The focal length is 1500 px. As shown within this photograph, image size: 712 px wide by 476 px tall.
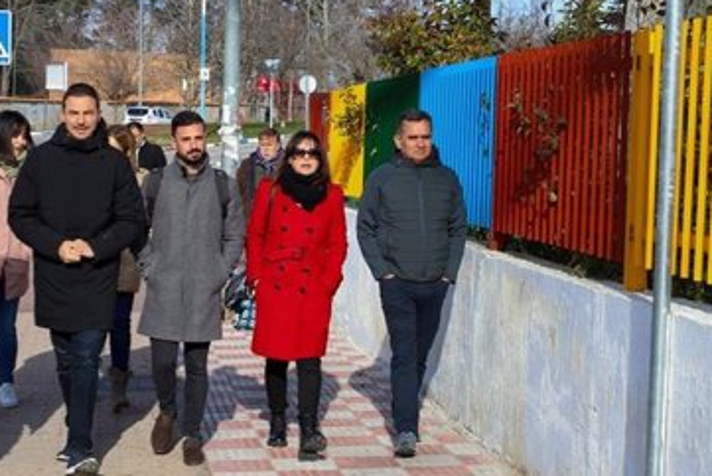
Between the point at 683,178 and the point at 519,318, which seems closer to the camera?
the point at 683,178

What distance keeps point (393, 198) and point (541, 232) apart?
802mm

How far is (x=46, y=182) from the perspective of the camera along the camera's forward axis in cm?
740

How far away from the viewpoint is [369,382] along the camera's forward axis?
10.7 metres

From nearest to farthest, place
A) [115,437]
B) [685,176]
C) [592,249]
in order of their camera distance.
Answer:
[685,176]
[592,249]
[115,437]

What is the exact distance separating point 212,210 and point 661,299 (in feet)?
10.1

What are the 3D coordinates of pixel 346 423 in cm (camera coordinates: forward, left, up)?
(903, 6, -112)

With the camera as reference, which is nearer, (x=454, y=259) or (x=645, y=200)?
(x=645, y=200)

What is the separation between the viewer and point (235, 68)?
13.4m

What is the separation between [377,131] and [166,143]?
167ft

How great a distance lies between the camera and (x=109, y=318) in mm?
7485

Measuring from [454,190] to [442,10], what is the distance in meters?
4.79

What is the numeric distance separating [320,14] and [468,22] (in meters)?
42.2

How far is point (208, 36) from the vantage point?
4810 centimetres

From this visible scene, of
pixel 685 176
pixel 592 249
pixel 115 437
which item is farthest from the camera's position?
pixel 115 437

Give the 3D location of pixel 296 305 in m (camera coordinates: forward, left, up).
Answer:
(7.80, 0.31, -0.35)

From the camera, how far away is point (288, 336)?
7.80 m

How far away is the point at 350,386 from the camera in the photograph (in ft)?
34.4

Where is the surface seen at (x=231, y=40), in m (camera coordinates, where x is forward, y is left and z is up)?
(13.42, 1.11, 1.76)

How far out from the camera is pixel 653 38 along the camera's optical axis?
6.10 meters

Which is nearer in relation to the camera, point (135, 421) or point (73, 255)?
point (73, 255)

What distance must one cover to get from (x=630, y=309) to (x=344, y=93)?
7.53m

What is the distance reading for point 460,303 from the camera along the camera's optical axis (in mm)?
8928
